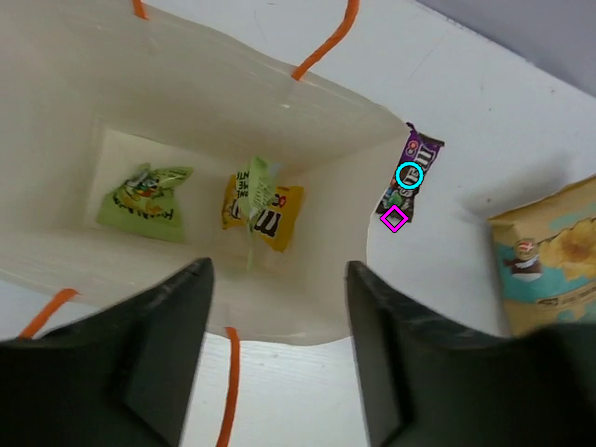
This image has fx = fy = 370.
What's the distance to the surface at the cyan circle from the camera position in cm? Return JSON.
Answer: {"estimate_cm": 46.6}
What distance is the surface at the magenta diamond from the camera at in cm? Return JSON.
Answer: {"estimate_cm": 49.4}
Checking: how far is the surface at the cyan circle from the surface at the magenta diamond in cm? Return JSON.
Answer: {"estimate_cm": 6.2}
